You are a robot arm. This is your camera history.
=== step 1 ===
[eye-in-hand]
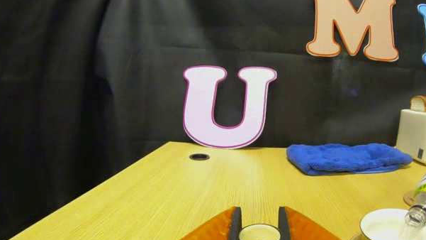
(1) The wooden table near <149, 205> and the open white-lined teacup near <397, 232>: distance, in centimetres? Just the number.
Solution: 33.6
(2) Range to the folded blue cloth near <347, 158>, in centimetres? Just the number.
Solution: 49.4
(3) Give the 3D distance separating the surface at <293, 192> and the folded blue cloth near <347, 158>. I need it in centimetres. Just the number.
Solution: 21.5
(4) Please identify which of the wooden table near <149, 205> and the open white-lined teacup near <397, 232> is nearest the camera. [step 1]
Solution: open white-lined teacup
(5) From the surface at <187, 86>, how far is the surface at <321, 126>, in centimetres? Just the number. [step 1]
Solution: 51.6
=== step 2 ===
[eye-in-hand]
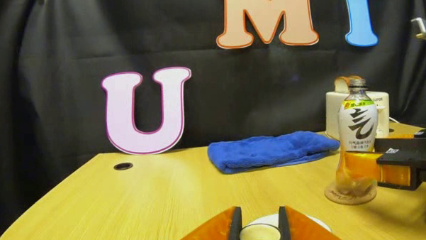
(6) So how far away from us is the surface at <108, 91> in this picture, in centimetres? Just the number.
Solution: 77.3
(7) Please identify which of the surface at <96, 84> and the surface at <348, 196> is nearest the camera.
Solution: surface at <348, 196>
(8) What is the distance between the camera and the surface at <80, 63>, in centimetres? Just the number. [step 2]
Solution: 73.0
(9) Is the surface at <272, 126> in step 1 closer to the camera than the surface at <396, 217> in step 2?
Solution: no
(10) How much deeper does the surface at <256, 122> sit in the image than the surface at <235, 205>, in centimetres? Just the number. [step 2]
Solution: 43.6
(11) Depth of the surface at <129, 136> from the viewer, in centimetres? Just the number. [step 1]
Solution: 80.5
